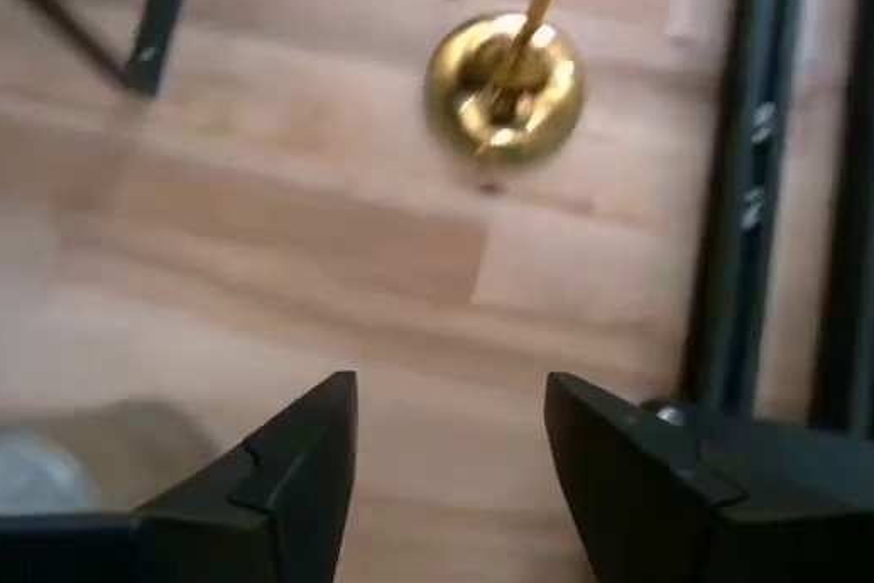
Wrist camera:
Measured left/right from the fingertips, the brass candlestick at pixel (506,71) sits 0.029 meters to the right.
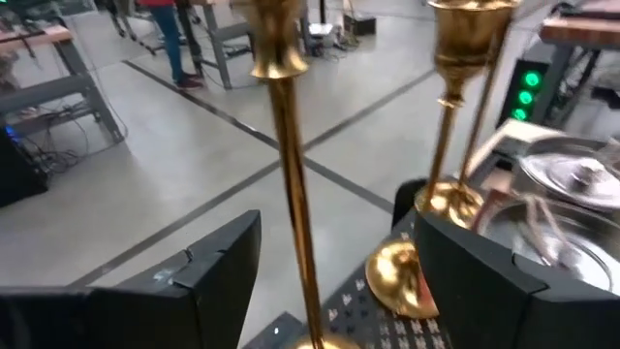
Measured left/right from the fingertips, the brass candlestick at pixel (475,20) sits 0.054 meters to the right.
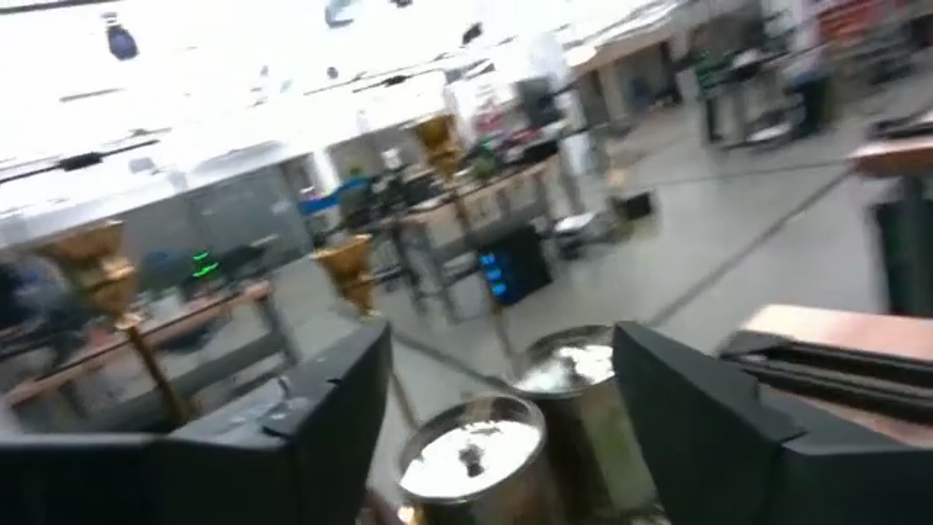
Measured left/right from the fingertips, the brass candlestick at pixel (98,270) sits 0.170 meters to the left.
